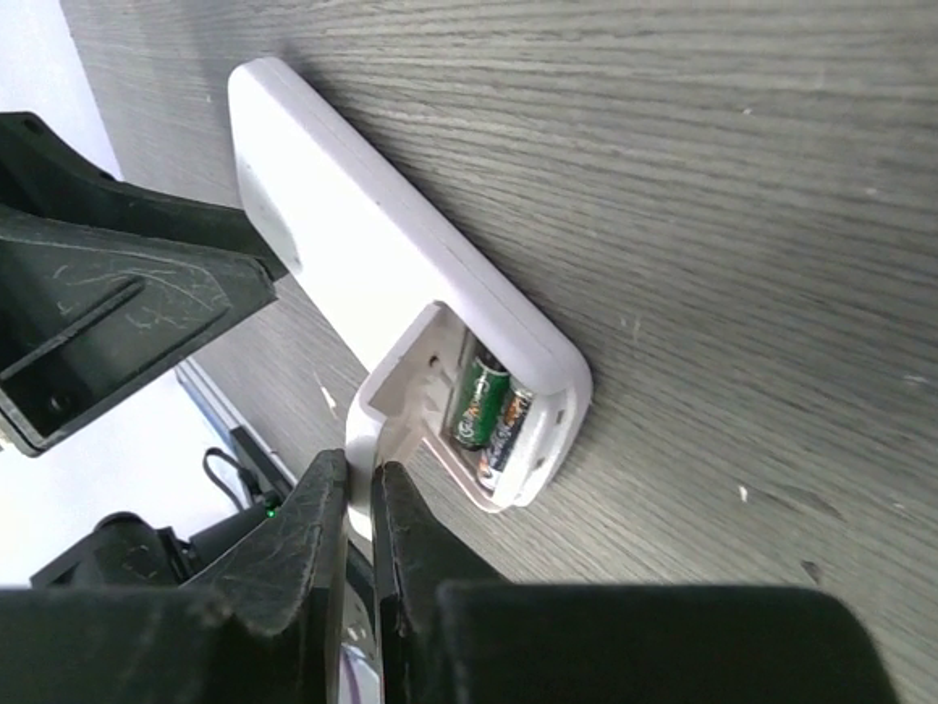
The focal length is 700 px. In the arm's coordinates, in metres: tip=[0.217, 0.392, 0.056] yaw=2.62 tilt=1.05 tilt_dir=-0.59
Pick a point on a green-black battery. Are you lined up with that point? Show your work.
Green-black battery: pixel (484, 387)
Where the gripper would land if lowered straight down: (462, 424)
Gap right in the image: about 0.002 m
Gap up in the image: about 0.011 m
Image right, in the arm's axes = (cos(yaw), sin(yaw)) = (cos(2.62), sin(2.62)) = (-0.867, 0.498)
Image up, in the arm's axes = (-sin(yaw), cos(yaw)) = (-0.498, -0.867)
Move = gap right * image right + gap up * image up = 0.002 * (-0.867, 0.498) + 0.011 * (-0.498, -0.867) = (-0.007, -0.009) m
Target = tip + move = (0.217, 0.392) + (-0.007, -0.009) = (0.210, 0.383) m
Length of the move = sqrt((-0.007)^2 + (-0.009)^2) = 0.011 m
Lined up (within 0.02 m)? 0.011 < 0.02, so yes
